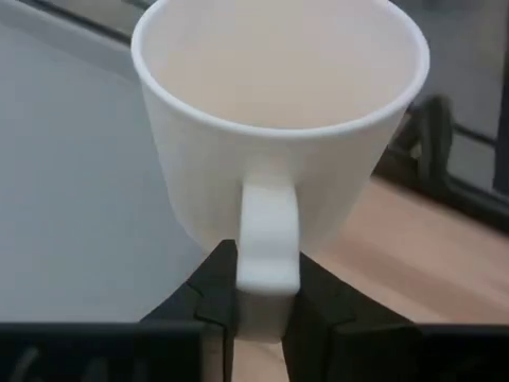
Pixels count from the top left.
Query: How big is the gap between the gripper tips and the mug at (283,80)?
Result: The fingertips are 8.1cm from the mug at (283,80).
